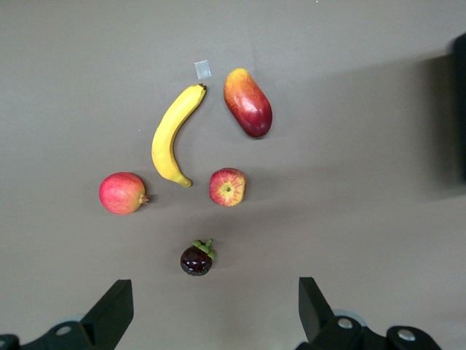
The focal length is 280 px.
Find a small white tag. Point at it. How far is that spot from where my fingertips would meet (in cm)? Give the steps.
Where the fingertips would meet: at (217, 285), depth ≈ 16.4 cm
Small white tag: at (204, 69), depth ≈ 50.8 cm
Ahead = object depth − fingertip depth = 50.8 − 16.4 = 34.4 cm
Right of the fingertips ≈ -4.6 cm
Down from the fingertips ≈ -25.8 cm
Straight-line distance = √(ahead² + right² + down²) = √(34.4² + (-4.6)² + (-25.8)²) = 43.2 cm
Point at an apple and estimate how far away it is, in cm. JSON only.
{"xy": [227, 187], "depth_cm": 49.0}
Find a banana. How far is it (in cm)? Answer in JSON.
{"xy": [173, 135], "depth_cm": 51.0}
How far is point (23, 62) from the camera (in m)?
0.507
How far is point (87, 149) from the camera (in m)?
0.540
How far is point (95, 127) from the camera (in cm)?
53.1
